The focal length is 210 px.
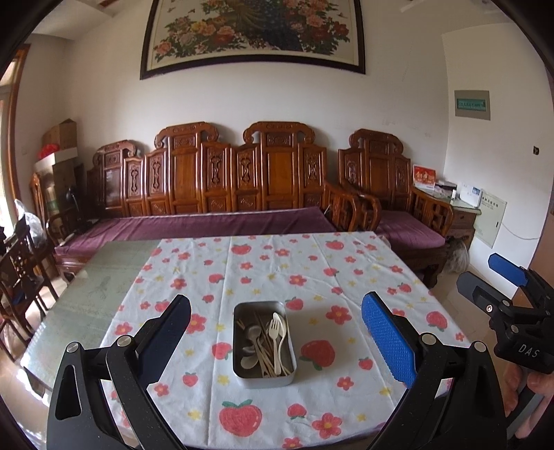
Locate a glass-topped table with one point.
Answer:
(90, 298)

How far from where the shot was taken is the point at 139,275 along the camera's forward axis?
0.645 meters

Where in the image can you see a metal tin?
(264, 376)

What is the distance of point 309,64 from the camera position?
3.985 feet

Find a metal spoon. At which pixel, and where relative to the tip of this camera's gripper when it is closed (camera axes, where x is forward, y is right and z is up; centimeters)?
(252, 334), offset (31.9, -5.6, -19.2)

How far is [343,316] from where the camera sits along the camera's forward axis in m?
0.522

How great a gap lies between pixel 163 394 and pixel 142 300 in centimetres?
32.4

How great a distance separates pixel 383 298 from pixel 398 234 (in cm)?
72.8

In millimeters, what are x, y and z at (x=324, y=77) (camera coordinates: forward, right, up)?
(1266, 363, 1206)

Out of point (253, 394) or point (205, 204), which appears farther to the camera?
point (205, 204)

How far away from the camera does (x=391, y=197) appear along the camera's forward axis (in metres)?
1.578

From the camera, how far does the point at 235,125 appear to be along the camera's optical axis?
1394 mm

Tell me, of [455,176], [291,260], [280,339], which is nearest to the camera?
[280,339]

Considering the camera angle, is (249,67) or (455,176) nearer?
(249,67)

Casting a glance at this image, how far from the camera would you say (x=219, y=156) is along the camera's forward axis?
1421 millimetres

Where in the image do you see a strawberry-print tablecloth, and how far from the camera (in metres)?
(312, 270), 0.709 metres

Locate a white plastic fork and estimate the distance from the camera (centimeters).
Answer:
[274, 334], 46.5 centimeters

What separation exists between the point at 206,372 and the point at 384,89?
2067 millimetres

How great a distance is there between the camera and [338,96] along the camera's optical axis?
133.8cm

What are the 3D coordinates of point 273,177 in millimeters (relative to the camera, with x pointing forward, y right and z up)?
(1487, -26, 419)

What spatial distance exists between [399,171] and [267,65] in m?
1.357

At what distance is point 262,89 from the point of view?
128.9cm
